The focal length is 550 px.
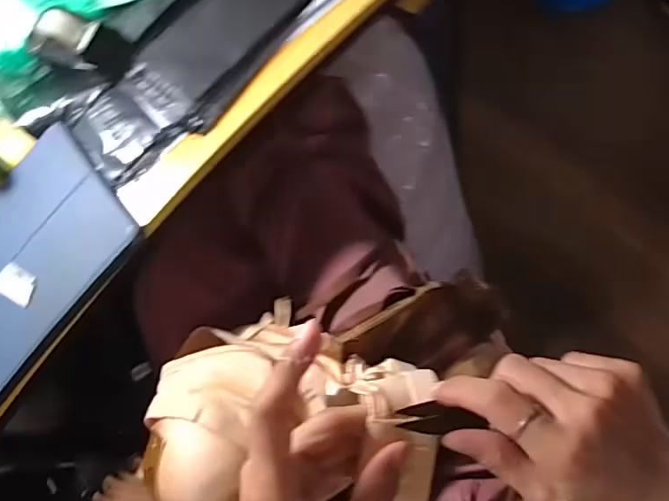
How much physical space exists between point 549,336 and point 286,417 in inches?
45.79

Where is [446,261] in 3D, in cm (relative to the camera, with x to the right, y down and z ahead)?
(16.8, 1.7, 81.2)

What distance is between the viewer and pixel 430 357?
473 mm

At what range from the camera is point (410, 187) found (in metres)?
0.742

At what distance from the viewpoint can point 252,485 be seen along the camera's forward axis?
22.0cm

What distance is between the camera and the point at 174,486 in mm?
349

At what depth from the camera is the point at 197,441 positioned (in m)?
0.353

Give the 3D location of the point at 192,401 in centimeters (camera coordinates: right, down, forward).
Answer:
(-10.6, 11.3, 38.5)

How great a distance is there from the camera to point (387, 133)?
0.726 metres

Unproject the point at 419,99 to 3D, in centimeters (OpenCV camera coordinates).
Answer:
(11.8, -21.0, 73.4)

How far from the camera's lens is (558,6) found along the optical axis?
112.8 centimetres

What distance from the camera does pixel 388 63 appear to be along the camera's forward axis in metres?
0.730

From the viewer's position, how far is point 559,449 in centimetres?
20.3
